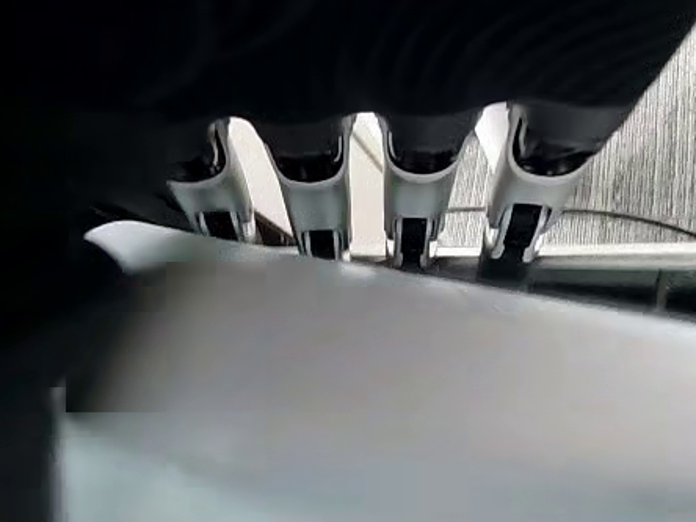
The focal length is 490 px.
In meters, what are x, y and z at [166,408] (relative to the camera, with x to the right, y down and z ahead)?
(-0.033, 0.027, 0.087)

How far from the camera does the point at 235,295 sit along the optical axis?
97mm

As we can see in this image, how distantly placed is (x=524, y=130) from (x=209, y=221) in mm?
72

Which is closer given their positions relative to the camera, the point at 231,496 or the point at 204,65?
the point at 204,65

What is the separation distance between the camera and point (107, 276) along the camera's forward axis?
0.085 metres

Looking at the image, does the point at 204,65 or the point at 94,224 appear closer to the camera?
the point at 204,65

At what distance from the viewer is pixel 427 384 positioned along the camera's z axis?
9.0 centimetres

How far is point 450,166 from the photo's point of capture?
0.104 metres

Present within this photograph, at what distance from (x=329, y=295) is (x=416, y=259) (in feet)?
0.154

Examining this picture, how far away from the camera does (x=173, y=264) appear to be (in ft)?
0.330

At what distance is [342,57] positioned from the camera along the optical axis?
0.062m

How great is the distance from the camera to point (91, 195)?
0.225 feet

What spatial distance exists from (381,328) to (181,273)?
42 mm

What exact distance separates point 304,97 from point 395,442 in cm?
5.8

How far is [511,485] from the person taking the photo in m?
0.082

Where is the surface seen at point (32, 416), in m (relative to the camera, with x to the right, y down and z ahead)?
(-0.056, 0.027, 0.084)

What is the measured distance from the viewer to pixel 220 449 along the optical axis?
84 mm

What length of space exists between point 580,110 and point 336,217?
5.4 cm

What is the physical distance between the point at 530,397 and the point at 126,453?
7.4 cm

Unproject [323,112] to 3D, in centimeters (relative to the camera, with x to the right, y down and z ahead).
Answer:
(-0.3, -2.0, 7.0)

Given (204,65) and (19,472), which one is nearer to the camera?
(204,65)
